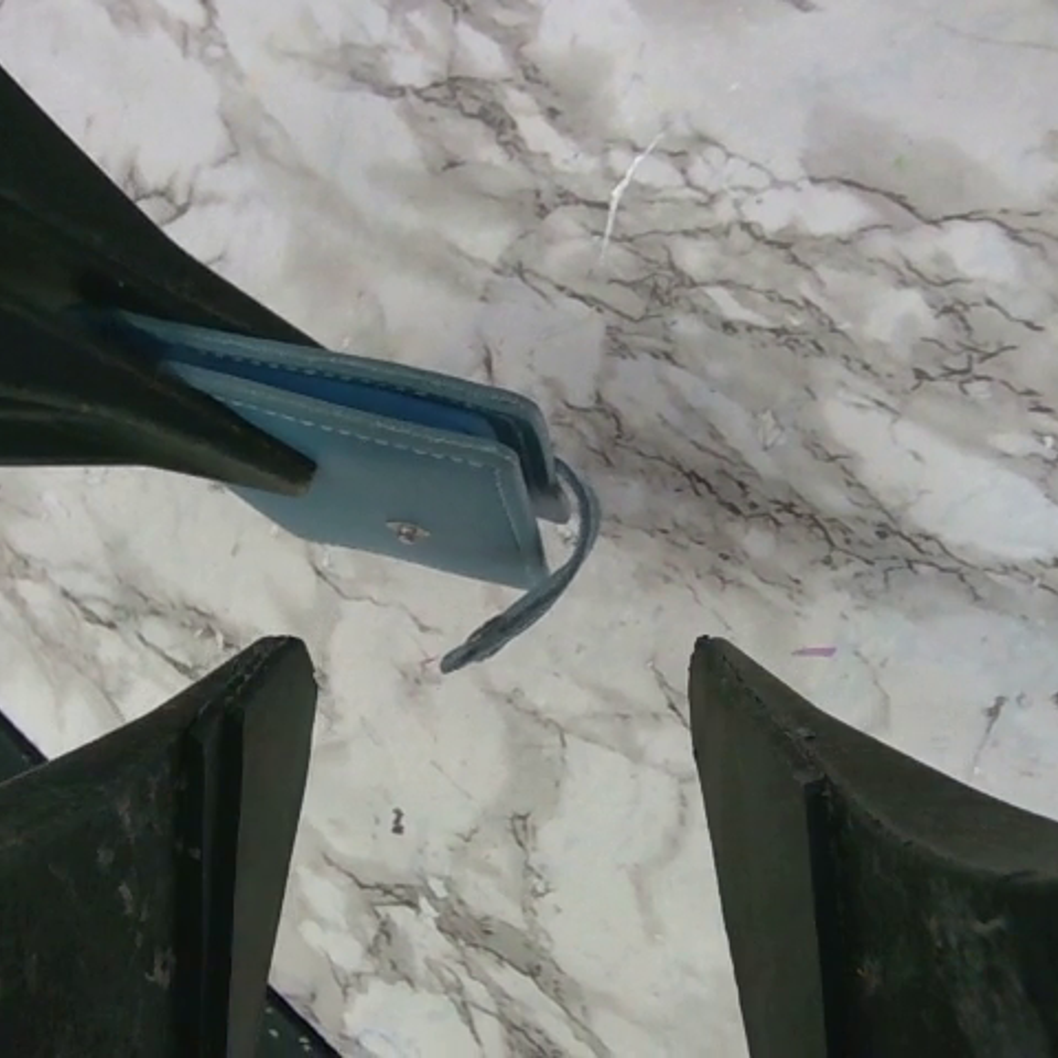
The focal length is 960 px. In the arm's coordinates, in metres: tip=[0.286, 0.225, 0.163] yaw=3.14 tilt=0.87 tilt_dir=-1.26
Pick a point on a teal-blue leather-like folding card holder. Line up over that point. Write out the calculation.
Teal-blue leather-like folding card holder: at (444, 474)
Spot straight below the gripper: (690, 569)
Error right in the image ~ -0.009 m
Error up in the image ~ 0.029 m
Image right, in the arm's axes = (cos(yaw), sin(yaw)) = (cos(3.14), sin(3.14)) = (-1.000, 0.002)
Image up, in the arm's axes = (-sin(yaw), cos(yaw)) = (-0.002, -1.000)
Move = error right * image right + error up * image up = -0.009 * (-1.000, 0.002) + 0.029 * (-0.002, -1.000) = (0.009, -0.029) m
Goal = tip + move = (0.286, 0.225) + (0.009, -0.029) = (0.295, 0.196) m
Distance to move = sqrt(0.009**2 + (-0.029)**2) = 0.030 m
Lined up to begin with (within 0.02 m)? 0.030 >= 0.02, so no
